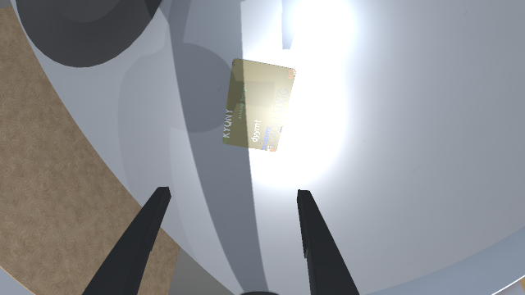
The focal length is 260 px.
Does the end effector need a leftward or rightward shift to align with the card located at x=257, y=104?
A: right
B: left
=> A
How far is the spot at pixel x=247, y=180 from my fingertips?
A: 3.0 centimeters
B: 13.9 centimeters
C: 5.0 centimeters
D: 8.3 centimeters
=> B
Does the TCP fall short of the spot at pixel x=193, y=164 after 20 centimeters along its heading?
A: Yes
B: No
=> B
How far off are the gripper fingertips from the spot at pixel x=130, y=49?
A: 7.9 centimeters
B: 16.3 centimeters
C: 3.9 centimeters
=> B
How far in front of the end effector tip, along its axis, is the card located at x=257, y=104?
A: 1.9 centimeters
B: 3.4 centimeters
C: 6.0 centimeters
D: 10.8 centimeters
=> D
The spot at pixel x=193, y=164 sits on which side of the fingers, left or right?
A: right
B: left
=> B
